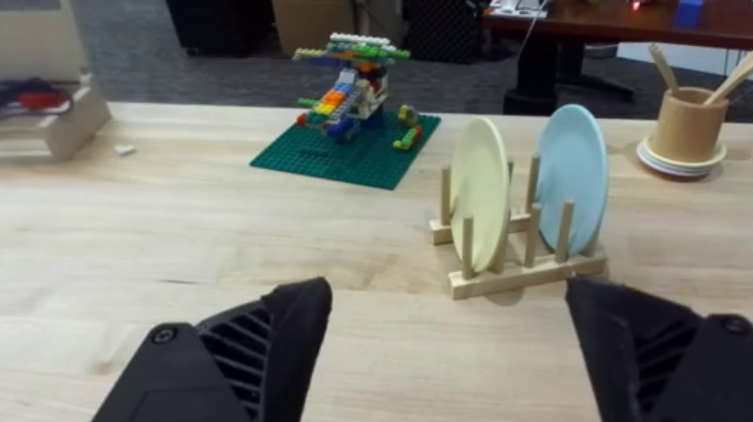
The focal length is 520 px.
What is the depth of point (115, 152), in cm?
57.1
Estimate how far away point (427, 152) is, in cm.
57.0
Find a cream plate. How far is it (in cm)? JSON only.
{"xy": [480, 175], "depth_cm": 38.4}
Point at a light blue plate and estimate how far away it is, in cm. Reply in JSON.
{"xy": [571, 175], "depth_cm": 39.5}
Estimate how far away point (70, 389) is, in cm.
33.6
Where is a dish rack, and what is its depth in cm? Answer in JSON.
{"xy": [527, 268], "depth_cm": 40.4}
